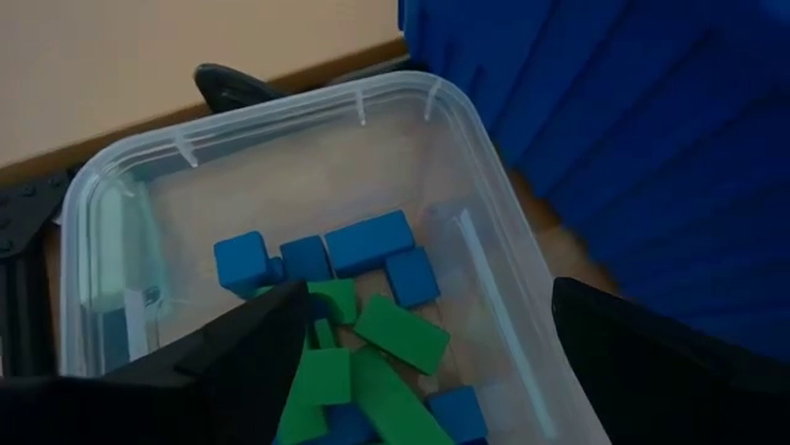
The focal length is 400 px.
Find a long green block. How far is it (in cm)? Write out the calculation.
Location: (336, 291)
Edges: (330, 281), (335, 321)
Apparent span = sqrt((335 - 330)^2 + (321 - 281)^2) = 40 px
Actual span: about 2.6 cm
Distance from the camera = focal length * actual span / apparent span = 400 * 2.6 / 40 = 26.0 cm
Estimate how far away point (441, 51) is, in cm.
31.2
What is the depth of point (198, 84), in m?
0.342
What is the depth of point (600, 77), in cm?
19.3
